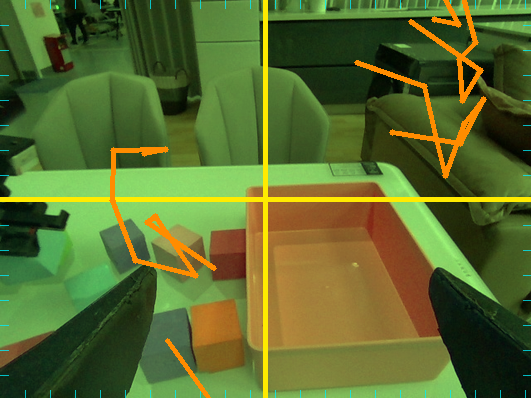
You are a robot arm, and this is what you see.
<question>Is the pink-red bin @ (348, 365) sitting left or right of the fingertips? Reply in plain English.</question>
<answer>The pink-red bin @ (348, 365) lies to the gripper's right.</answer>
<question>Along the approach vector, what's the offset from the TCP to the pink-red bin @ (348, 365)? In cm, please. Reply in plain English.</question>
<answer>Counting only the direction the gripper points, the pink-red bin @ (348, 365) is ahead of the jaw tips by 15.3 centimetres.</answer>
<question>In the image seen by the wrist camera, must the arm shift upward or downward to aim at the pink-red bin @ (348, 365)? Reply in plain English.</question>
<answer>In the gripper's camera frame, the direction toward the pink-red bin @ (348, 365) is down.</answer>
